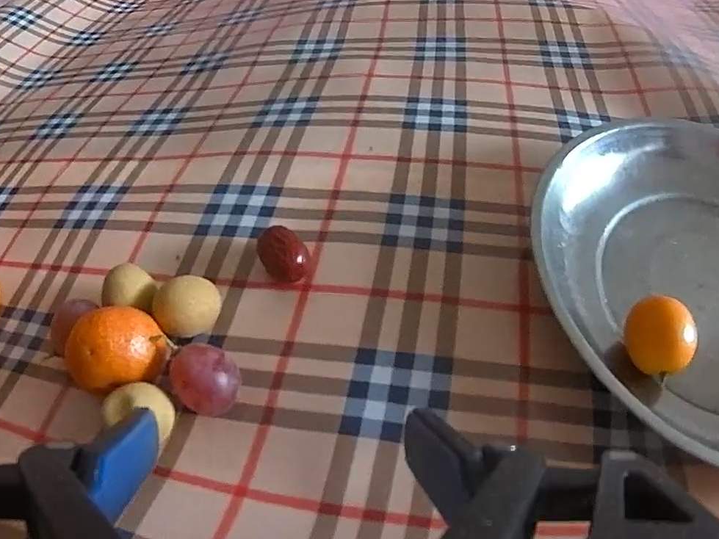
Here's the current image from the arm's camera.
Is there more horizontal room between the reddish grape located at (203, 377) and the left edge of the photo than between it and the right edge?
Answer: No.
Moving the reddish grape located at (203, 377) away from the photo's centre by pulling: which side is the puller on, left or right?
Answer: Left.
